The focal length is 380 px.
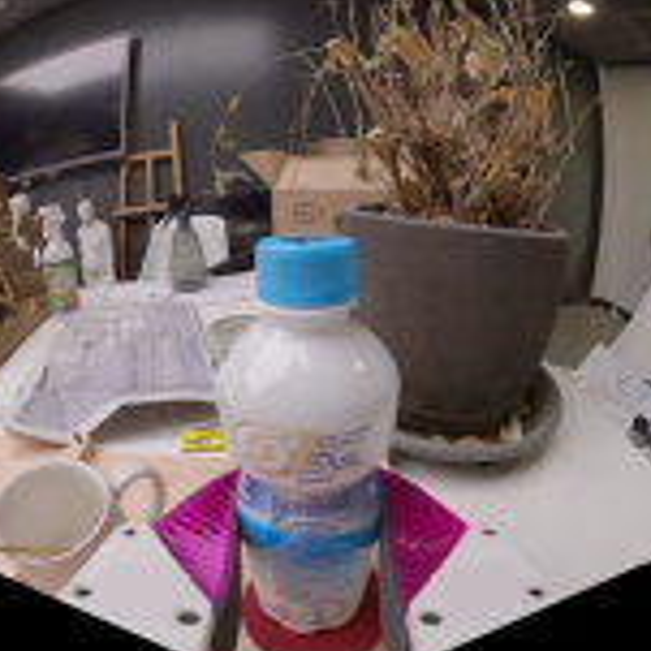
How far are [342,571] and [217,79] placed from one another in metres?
2.479

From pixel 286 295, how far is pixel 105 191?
251.1cm

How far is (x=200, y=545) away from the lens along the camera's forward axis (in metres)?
0.088

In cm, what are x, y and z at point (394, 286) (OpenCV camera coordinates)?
(5.3, -3.0, 28.5)

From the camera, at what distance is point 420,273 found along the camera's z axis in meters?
0.267

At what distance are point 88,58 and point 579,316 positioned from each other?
4.408 metres

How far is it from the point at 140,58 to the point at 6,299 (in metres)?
2.151

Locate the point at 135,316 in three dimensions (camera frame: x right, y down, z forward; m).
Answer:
(-0.328, -0.016, 0.595)

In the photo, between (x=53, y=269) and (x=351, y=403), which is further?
(x=53, y=269)

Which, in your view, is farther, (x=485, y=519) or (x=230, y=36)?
(x=230, y=36)

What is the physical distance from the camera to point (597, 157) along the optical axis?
2.702 metres

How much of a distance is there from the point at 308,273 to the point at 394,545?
0.256 feet

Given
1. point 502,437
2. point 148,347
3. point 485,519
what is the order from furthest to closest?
point 148,347, point 502,437, point 485,519

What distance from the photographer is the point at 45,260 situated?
0.560 m

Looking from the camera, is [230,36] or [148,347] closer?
[148,347]

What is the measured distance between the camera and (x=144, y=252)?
220.7 centimetres

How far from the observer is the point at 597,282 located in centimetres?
320.3

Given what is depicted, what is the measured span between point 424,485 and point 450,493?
0.024 m

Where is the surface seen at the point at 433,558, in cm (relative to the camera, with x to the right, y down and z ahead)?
(2.9, 6.1, 8.3)

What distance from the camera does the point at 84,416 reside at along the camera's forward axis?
0.331 metres

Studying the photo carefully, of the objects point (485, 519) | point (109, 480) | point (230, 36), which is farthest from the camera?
point (230, 36)

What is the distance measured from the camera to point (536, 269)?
25.0 cm

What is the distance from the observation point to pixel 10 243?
1.754 ft
